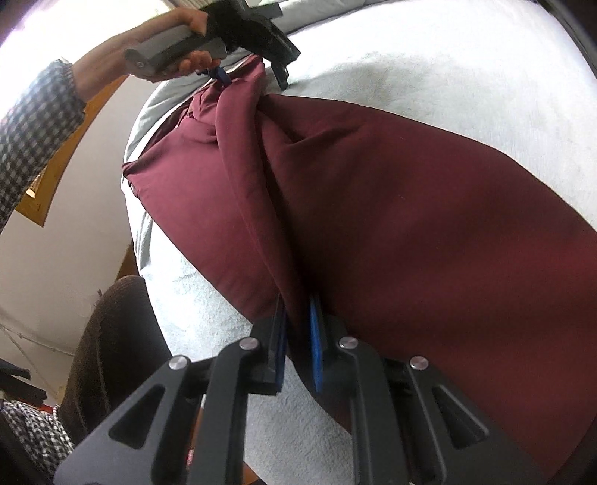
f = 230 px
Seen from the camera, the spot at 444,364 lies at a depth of 0.093 m.
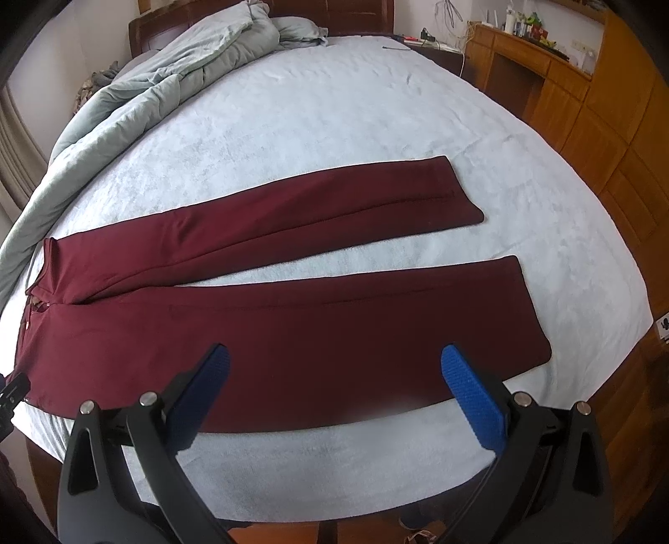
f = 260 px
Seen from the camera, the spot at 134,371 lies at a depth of 0.228 m.
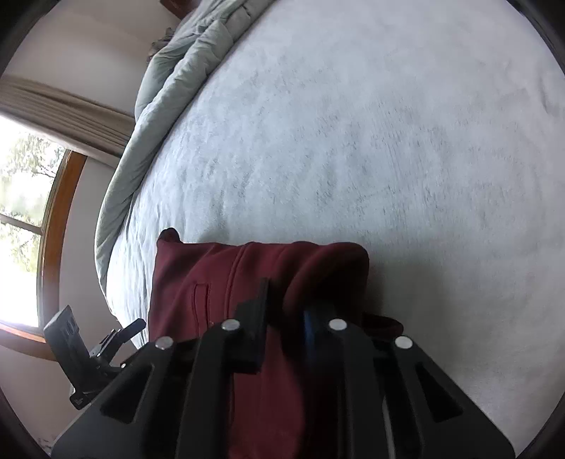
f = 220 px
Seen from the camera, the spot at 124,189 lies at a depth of 0.633 m.
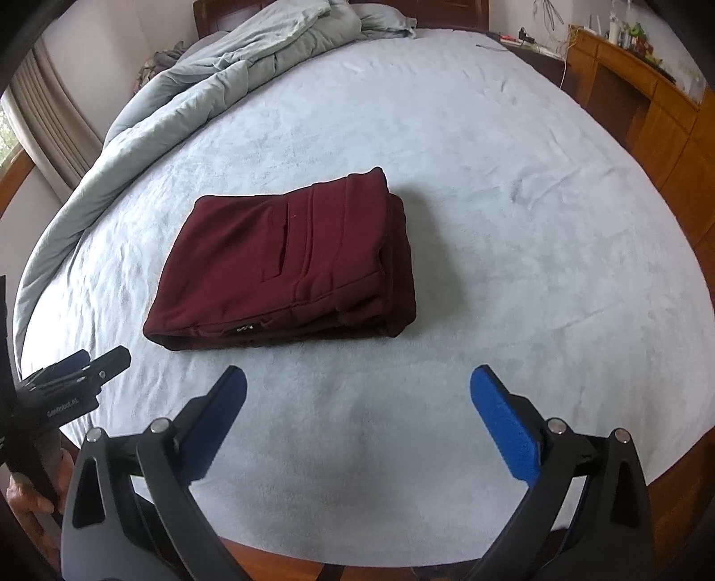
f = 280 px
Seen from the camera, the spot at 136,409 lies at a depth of 0.254 m.
